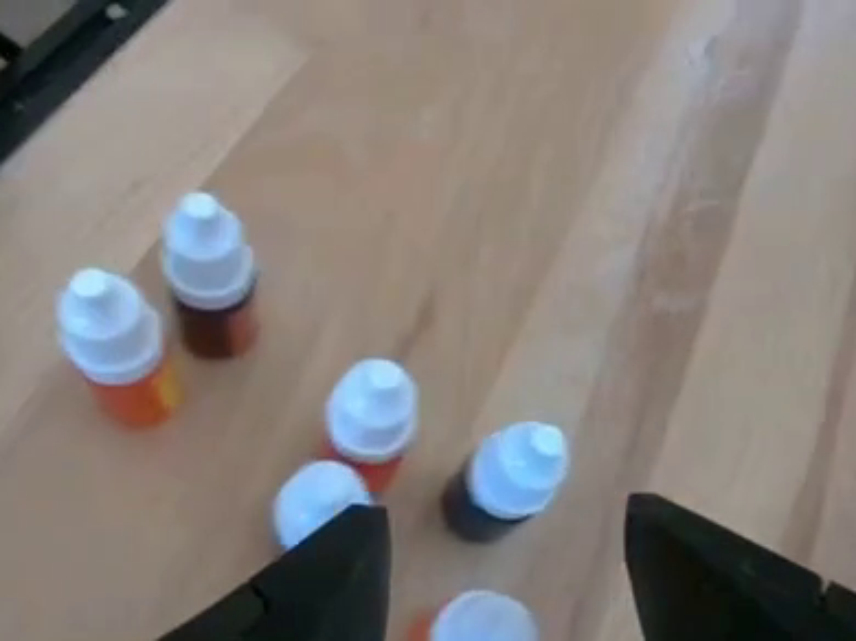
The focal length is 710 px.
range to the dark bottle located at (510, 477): 13.3 cm
